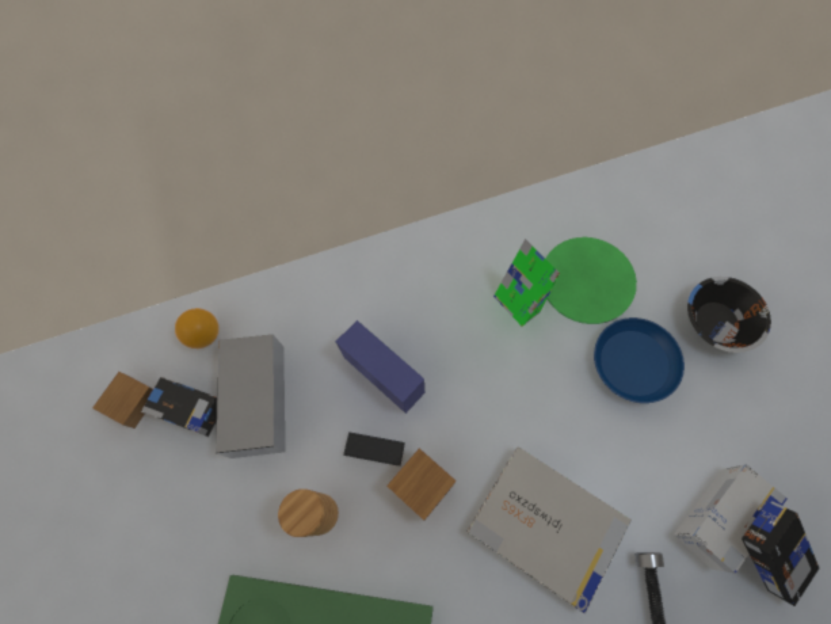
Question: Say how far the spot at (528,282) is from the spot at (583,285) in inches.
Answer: around 3.4 inches

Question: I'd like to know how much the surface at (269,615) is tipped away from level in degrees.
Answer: around 0 degrees

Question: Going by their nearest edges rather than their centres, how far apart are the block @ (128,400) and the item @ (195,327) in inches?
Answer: around 1.9 inches

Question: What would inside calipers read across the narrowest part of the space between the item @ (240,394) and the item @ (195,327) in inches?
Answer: around 0.6 inches

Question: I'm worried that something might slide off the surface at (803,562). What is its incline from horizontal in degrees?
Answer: around 42 degrees

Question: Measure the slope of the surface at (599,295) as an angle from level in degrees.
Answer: around 0 degrees

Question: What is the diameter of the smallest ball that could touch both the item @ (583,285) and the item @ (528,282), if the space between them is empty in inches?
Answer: around 0.6 inches

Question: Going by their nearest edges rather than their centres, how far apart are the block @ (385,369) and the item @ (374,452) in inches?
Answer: around 1.1 inches

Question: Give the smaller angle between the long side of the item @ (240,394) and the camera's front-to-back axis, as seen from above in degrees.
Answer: around 1 degree

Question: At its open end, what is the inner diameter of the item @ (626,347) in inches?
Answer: around 3.3 inches

